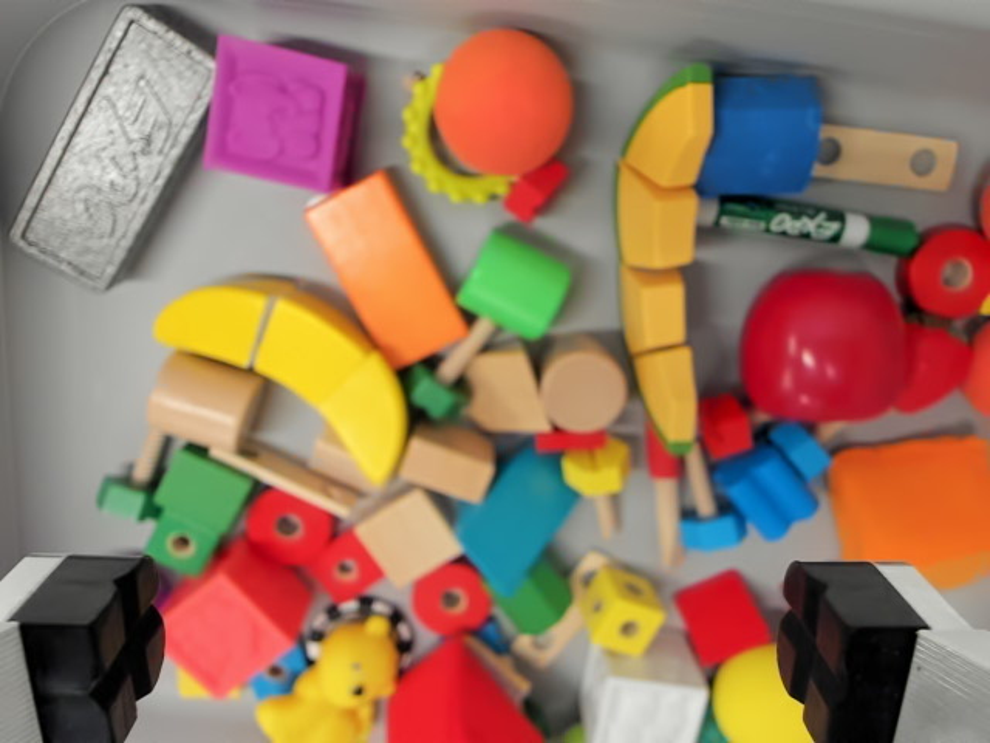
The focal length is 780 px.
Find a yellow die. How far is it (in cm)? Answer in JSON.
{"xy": [624, 612], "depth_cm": 43.0}
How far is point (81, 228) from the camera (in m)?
0.38
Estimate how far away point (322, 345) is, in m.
0.38
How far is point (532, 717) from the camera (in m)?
0.48
